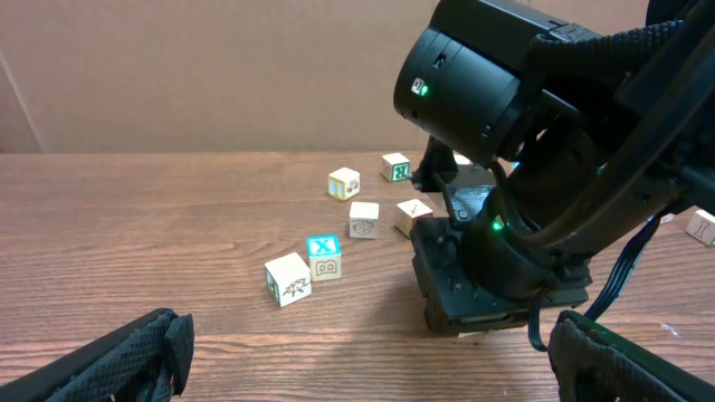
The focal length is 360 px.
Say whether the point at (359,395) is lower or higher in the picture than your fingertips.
lower

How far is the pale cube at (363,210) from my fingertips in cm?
30.7

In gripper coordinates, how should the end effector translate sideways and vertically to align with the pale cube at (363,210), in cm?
0.6 to the right, 11.2 down

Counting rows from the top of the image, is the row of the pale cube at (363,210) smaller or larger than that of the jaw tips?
smaller

